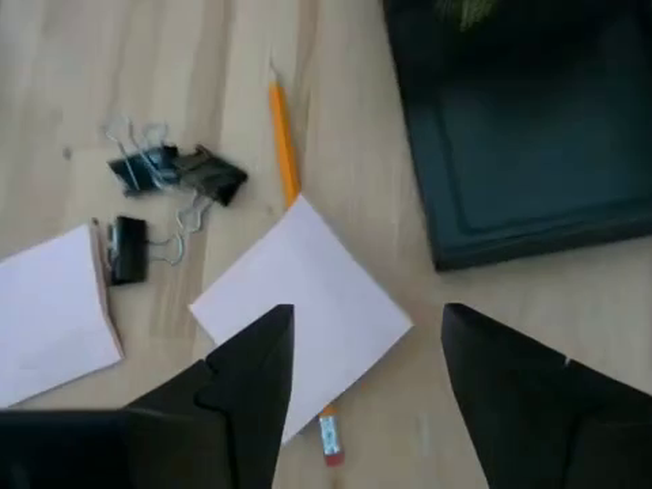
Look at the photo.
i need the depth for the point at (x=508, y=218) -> Roughly 17.7 centimetres.
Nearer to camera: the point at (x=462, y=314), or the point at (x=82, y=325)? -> The point at (x=462, y=314).
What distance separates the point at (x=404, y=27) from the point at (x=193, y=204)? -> Roughly 13.2 centimetres.
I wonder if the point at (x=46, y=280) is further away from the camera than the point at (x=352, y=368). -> Yes.
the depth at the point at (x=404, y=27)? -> Roughly 20.6 centimetres.
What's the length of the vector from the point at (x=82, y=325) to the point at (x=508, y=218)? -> Roughly 20.5 centimetres.
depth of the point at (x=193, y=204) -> Roughly 22.0 centimetres.
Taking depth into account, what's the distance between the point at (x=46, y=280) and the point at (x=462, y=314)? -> Roughly 22.1 centimetres.
